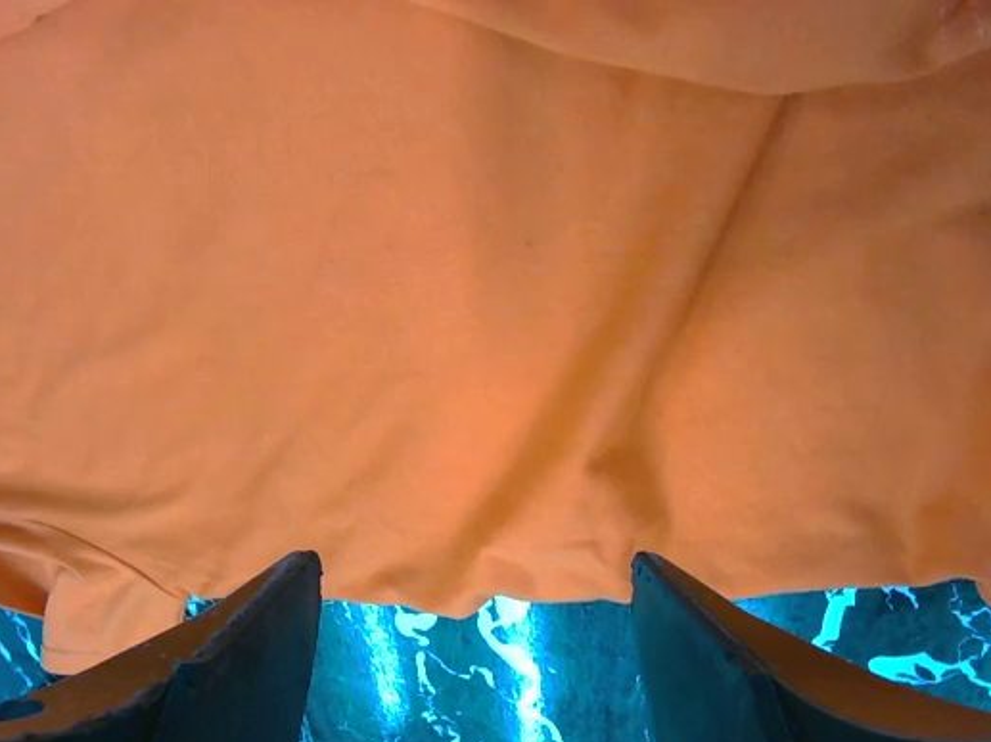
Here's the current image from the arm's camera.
(1) From the camera's view, to reach the sleeve at 754,46, which way must the cloth at 474,301 travel horizontally?
1) left 2) right
Solution: 2) right
(2) To get the sleeve at 754,46 onto the cloth at 474,301, is the required image direction down or up?
1) down 2) up
Solution: 1) down
(3) To reach the cloth at 474,301, which is stationary, would the sleeve at 754,46 move closer to the camera or farther from the camera?
1) farther 2) closer
Solution: 1) farther
